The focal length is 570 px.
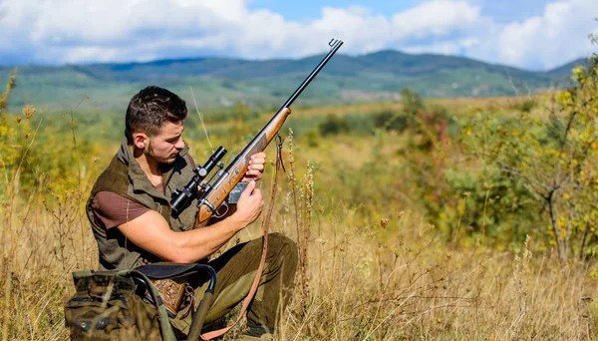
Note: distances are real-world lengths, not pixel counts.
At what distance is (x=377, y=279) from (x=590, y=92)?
11.6ft

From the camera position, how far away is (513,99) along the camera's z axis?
6.94m

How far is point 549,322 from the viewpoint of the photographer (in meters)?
4.07

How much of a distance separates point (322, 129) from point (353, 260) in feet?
140

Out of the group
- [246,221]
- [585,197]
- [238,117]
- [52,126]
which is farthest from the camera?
[238,117]

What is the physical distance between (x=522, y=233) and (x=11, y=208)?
22.5 ft

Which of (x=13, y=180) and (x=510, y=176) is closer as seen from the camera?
(x=13, y=180)

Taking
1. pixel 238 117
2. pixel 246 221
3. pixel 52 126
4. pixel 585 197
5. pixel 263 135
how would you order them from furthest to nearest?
pixel 238 117
pixel 52 126
pixel 585 197
pixel 263 135
pixel 246 221

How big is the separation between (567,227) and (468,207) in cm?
242

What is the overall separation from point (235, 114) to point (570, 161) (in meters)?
10.6

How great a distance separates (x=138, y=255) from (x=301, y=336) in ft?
3.61

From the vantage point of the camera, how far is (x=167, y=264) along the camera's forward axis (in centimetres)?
290

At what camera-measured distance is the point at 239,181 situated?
363cm

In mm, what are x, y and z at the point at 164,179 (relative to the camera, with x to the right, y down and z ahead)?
(-822, 58, 3521)

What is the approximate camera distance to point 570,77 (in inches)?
249

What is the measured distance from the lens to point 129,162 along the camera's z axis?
322 cm

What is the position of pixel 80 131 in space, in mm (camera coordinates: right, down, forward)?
(-9677, -1741, 25406)

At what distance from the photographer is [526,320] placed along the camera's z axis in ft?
12.9

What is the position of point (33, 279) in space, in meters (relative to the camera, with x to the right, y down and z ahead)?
(-1.89, 0.78, 4.10)

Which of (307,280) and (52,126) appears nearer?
(307,280)

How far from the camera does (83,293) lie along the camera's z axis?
269 cm

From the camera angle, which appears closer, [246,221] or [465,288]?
[246,221]

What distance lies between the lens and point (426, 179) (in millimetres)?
11141
